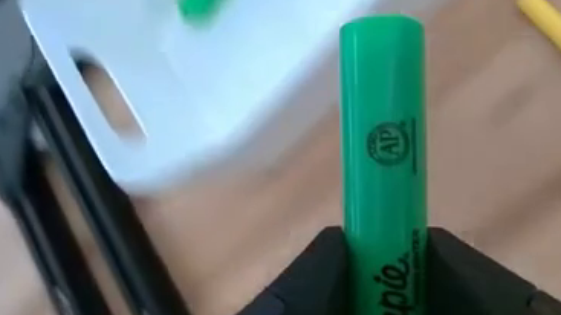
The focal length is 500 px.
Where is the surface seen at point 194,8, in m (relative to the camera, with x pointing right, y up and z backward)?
(-0.044, 0.079, -0.270)

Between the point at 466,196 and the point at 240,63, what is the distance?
13.3cm

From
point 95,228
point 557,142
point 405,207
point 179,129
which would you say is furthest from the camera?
point 95,228

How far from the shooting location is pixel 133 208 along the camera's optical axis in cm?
29.3

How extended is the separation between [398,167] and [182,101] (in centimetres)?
19.8

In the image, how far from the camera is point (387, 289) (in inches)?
3.34

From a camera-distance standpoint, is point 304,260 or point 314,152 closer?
point 304,260

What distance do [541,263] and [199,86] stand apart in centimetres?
18.8

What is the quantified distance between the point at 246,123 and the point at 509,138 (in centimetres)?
10.7

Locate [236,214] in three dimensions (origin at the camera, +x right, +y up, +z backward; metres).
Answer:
(-0.022, -0.030, -0.263)

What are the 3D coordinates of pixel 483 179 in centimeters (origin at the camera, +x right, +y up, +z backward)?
(8.5, -0.9, -19.8)

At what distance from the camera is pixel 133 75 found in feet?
0.87

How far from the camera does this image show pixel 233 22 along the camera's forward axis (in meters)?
0.27

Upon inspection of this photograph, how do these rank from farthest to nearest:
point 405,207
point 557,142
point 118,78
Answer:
point 118,78, point 557,142, point 405,207

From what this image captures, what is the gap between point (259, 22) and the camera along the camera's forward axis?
25.9cm

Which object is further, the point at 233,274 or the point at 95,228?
the point at 95,228

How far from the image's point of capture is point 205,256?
0.27 m

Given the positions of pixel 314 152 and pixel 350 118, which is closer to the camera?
pixel 350 118

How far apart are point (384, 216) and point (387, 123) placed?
16mm

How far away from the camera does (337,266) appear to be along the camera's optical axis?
0.08 metres

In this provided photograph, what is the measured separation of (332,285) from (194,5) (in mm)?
224

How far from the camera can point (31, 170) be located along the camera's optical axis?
308 millimetres

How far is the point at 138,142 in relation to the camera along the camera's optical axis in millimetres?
222
